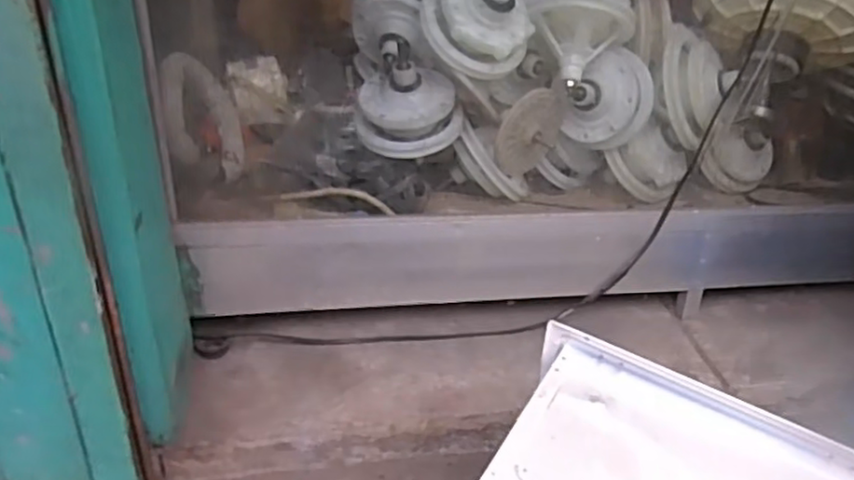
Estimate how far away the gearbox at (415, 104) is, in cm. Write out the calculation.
Endpoints: (398, 34), (398, 160)
Actual size ≈ 16.2 cm
Apparent size = 160 - 34 = 126 px
Focal length ≈ 670 px
Distance = focal length × actual size / apparent size = 670 × 16.2 / 126 = 86.1 cm
